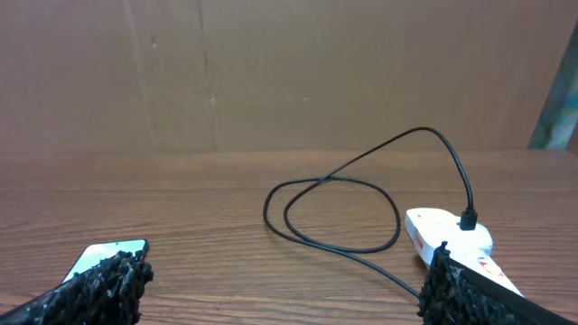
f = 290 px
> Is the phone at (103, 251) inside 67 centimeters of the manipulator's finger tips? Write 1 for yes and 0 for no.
1
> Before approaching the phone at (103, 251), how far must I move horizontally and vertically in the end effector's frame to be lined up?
22.5 centimeters left and 17.7 centimeters down
